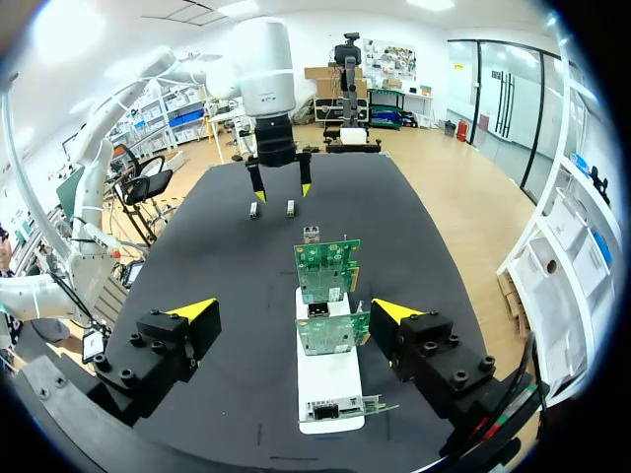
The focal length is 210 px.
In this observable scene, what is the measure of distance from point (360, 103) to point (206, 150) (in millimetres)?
2686

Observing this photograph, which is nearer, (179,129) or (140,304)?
(140,304)

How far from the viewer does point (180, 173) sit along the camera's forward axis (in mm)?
2616

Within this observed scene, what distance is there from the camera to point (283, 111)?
31.9 cm

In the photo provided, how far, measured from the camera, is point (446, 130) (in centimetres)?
315.6

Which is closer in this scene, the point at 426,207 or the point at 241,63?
the point at 241,63

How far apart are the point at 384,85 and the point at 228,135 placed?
3.15 meters

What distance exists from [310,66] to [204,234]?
3.50 meters

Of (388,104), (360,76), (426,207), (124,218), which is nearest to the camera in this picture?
(426,207)

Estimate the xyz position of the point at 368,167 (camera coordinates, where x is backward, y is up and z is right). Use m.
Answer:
(-0.603, 0.194, 0.205)

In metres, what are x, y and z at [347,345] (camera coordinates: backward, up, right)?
(-0.194, -0.124, 0.048)

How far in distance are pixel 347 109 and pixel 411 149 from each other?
46.95 inches

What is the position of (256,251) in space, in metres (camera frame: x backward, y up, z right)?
(-0.394, -0.043, -0.087)

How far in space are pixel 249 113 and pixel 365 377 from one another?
44.3 centimetres

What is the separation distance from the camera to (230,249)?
1.326ft

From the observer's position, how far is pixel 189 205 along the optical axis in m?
0.55

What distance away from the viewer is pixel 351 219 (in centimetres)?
43.6

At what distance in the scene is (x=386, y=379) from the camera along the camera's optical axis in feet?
0.66

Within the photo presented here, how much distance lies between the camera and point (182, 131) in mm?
3510

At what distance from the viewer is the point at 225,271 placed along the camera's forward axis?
363 mm

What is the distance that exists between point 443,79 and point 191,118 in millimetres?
5255

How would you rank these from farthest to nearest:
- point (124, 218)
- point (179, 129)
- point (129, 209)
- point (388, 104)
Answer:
point (179, 129), point (388, 104), point (124, 218), point (129, 209)

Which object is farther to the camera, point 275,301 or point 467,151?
point 467,151
